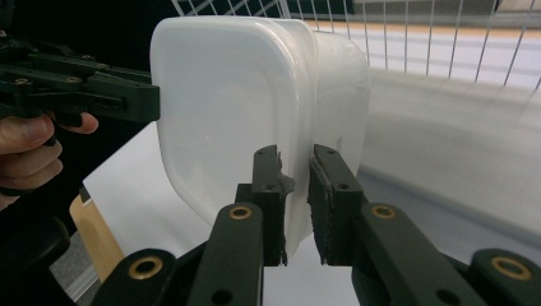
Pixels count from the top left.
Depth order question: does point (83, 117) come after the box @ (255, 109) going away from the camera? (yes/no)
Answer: Yes
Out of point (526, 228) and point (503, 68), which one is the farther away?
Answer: Point (503, 68)
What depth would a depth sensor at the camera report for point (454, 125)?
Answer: Approximately 27.8 centimeters
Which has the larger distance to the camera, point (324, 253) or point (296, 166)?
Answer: Point (296, 166)
